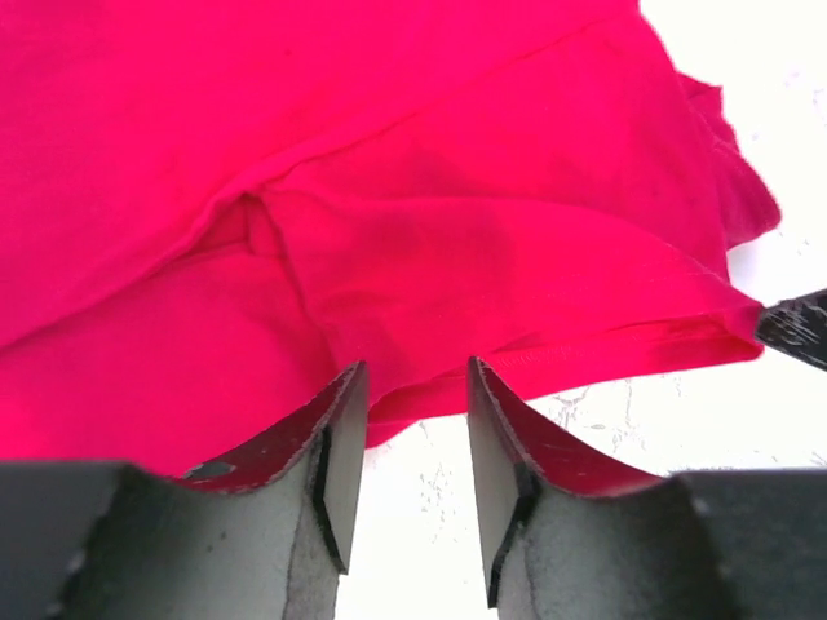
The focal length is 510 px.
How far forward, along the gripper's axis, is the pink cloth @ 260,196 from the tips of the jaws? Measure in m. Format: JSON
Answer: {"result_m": 0.079}
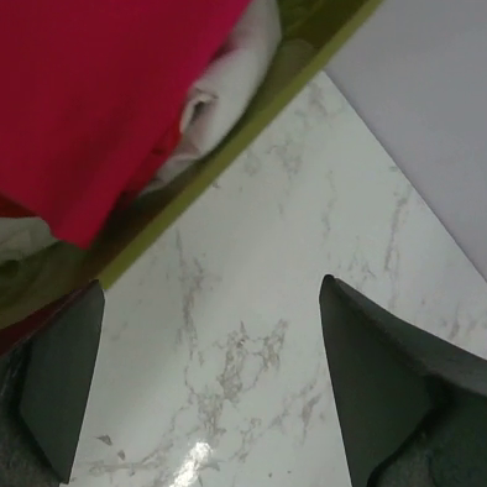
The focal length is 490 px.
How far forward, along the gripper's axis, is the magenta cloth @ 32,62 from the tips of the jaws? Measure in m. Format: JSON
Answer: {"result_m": 0.116}
